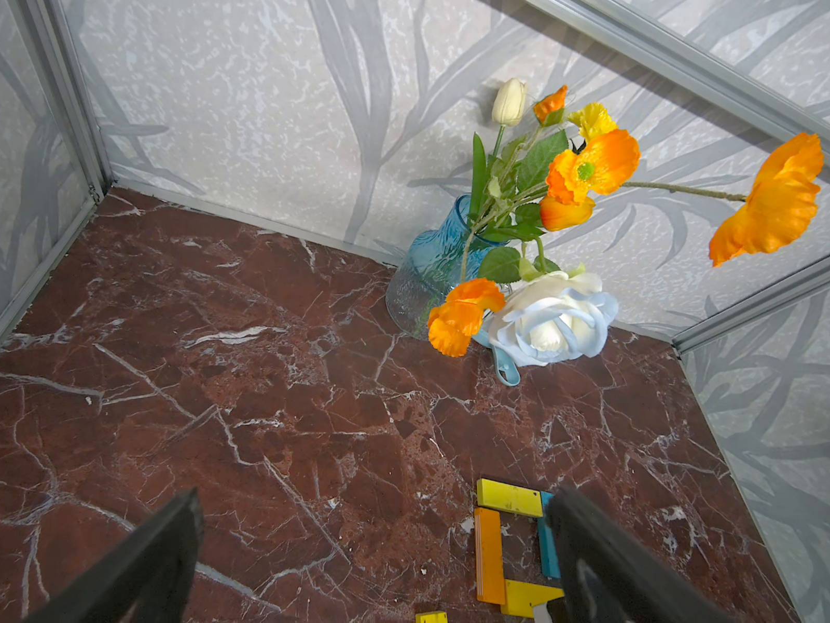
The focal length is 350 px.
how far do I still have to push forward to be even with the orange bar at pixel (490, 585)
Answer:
The orange bar at pixel (490, 585) is 6.2 inches ahead.
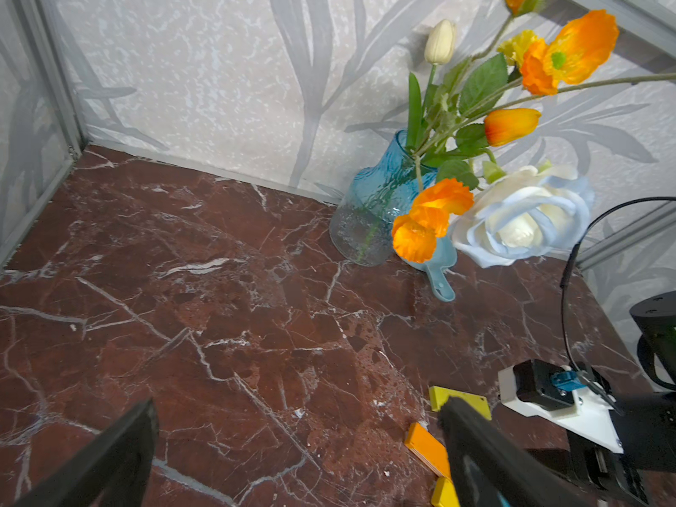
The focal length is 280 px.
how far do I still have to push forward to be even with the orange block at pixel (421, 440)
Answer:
The orange block at pixel (421, 440) is 6.2 inches ahead.
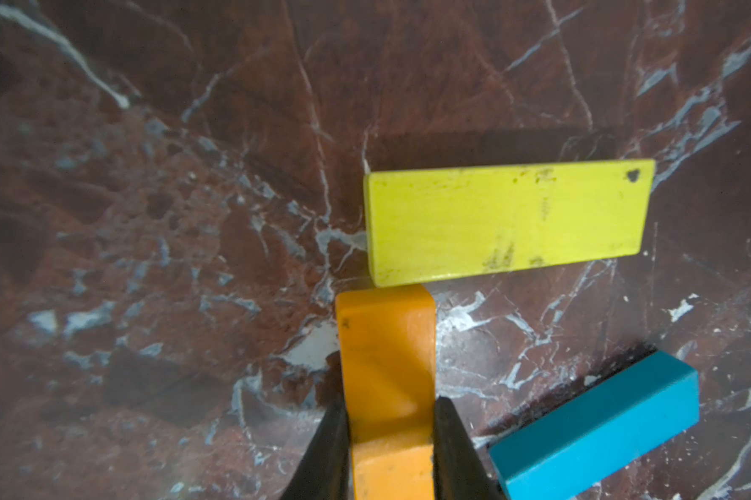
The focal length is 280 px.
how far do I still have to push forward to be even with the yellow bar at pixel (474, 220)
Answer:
The yellow bar at pixel (474, 220) is 0.5 inches ahead.
